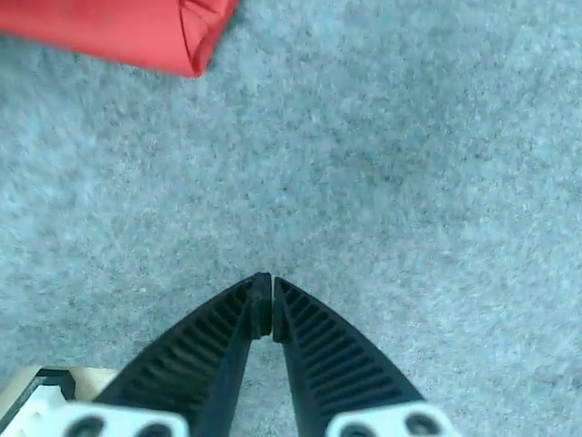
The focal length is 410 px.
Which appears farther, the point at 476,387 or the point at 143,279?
the point at 476,387

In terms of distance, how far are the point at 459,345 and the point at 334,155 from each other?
140 mm

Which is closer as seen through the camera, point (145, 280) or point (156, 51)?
point (156, 51)

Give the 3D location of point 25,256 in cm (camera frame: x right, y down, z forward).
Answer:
(-12.8, 1.7, 19.2)

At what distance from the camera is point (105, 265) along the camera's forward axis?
0.200 m

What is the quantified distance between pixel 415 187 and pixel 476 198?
0.040m

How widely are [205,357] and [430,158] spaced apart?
17.6cm

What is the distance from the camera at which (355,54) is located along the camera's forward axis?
0.689 ft

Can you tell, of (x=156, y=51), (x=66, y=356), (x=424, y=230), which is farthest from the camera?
(x=424, y=230)

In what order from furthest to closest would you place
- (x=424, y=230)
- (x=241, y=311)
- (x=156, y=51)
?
(x=424, y=230)
(x=156, y=51)
(x=241, y=311)

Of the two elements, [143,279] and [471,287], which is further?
[471,287]

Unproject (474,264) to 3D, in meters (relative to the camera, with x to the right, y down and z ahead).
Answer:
(0.103, 0.027, 0.244)

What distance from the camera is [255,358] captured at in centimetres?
22.3

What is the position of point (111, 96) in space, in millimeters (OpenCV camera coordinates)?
(-87, -57, 190)

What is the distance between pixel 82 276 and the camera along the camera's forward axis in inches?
7.81

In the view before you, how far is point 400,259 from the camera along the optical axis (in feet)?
0.765

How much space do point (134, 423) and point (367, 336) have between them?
18.2 centimetres

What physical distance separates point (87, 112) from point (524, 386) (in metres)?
0.298

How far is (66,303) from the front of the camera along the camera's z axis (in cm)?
19.9

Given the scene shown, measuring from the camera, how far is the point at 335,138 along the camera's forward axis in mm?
215

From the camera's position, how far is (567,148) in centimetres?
24.5

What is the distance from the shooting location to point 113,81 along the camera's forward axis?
0.189 m

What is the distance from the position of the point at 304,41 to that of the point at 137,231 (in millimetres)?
124
